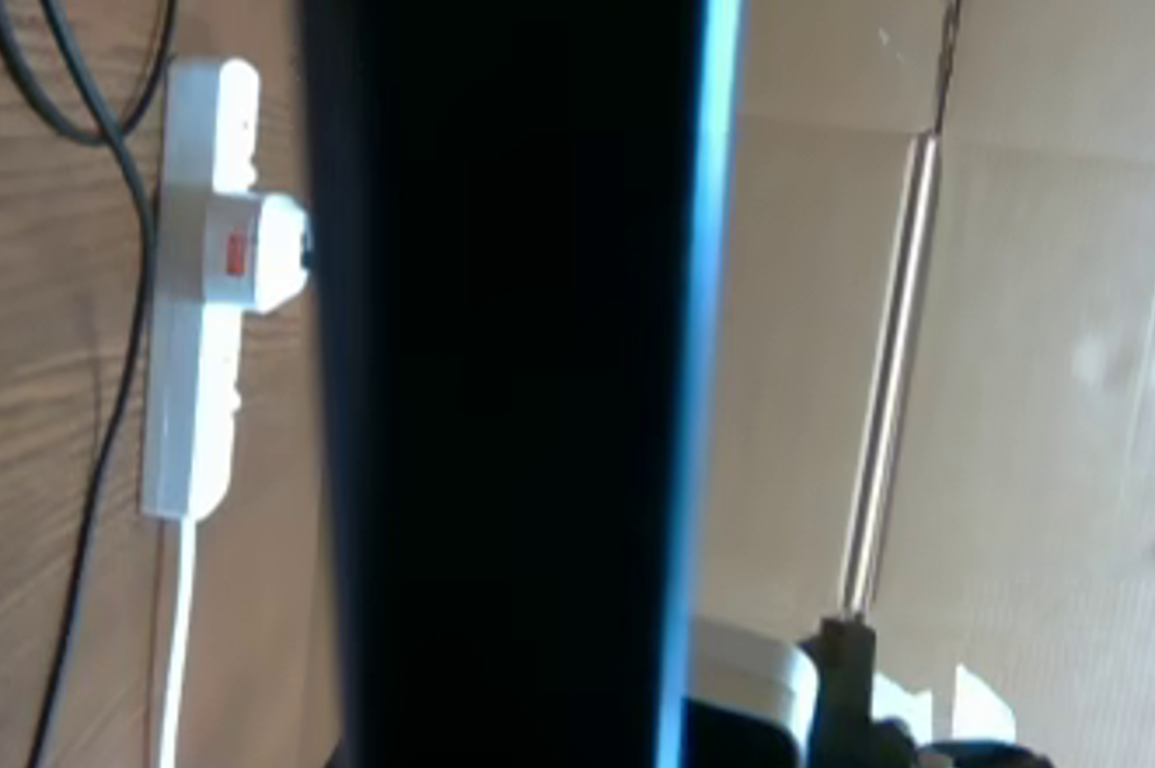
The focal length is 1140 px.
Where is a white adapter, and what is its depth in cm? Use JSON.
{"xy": [228, 228], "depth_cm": 47.2}
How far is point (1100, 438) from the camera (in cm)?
88.7
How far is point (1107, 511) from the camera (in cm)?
89.5
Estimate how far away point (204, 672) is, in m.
0.620
